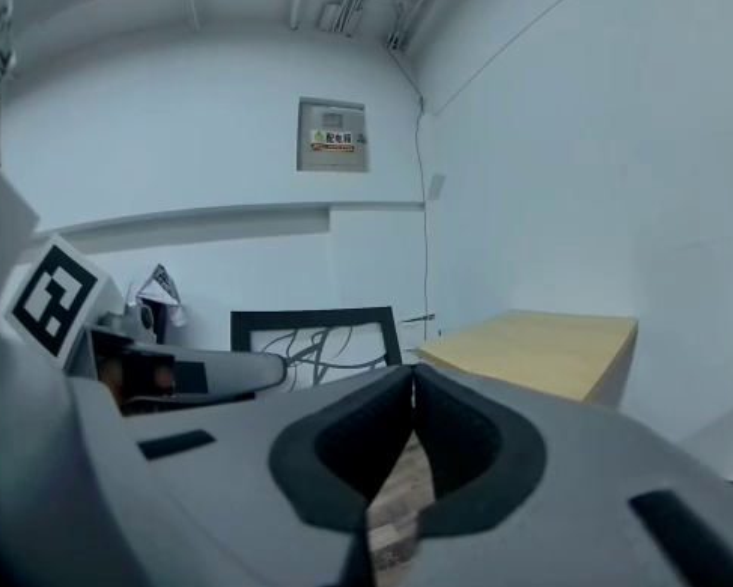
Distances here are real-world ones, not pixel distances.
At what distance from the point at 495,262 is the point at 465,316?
0.455 m

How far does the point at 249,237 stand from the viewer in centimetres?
129.6

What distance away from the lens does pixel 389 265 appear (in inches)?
56.15

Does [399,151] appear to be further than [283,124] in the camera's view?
Yes

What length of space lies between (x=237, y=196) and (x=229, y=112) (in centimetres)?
58.2

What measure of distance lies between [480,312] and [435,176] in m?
0.920

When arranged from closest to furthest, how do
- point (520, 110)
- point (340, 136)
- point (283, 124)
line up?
point (520, 110)
point (283, 124)
point (340, 136)

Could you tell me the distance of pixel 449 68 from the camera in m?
0.987

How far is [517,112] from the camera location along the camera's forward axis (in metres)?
0.697

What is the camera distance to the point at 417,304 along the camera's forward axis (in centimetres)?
149.1

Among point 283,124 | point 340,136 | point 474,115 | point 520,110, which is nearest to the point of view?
point 520,110

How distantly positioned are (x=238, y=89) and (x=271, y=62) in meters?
0.322

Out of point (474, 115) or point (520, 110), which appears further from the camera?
point (474, 115)

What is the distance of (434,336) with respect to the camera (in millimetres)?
1402

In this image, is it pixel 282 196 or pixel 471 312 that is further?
pixel 471 312

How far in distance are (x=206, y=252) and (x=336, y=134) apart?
107.9cm

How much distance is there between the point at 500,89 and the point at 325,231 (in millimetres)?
1288

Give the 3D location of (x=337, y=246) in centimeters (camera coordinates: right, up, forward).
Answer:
(-17.4, 27.7, 134.2)

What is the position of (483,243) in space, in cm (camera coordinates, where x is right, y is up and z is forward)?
(64.2, 26.9, 111.6)

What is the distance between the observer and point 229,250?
1274 millimetres

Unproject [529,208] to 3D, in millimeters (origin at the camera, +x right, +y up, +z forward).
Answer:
(721, 368, 802)

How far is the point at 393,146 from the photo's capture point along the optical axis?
4.382 ft

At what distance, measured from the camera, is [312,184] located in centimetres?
123.5
